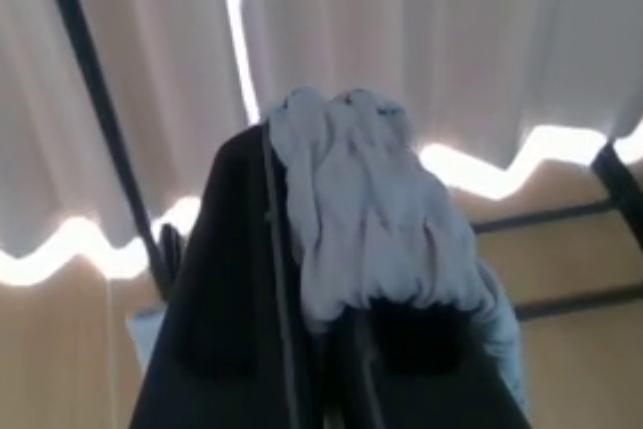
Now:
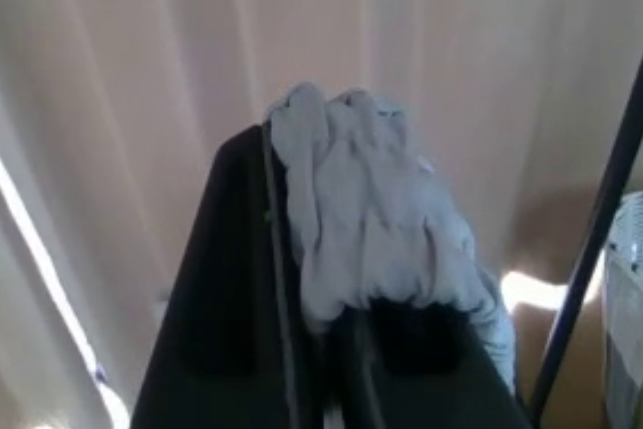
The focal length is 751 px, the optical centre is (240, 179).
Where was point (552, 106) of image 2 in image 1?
out of view
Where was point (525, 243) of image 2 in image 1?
out of view
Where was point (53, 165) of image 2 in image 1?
out of view
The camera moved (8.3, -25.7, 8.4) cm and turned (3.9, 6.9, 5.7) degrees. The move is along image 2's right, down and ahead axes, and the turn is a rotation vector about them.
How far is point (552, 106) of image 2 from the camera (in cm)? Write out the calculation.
In image 1: out of view, so can't triangulate
Depth by eye ~ 98.3 cm
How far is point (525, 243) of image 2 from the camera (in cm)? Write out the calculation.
In image 1: out of view, so can't triangulate
Depth by eye ~ 118.4 cm
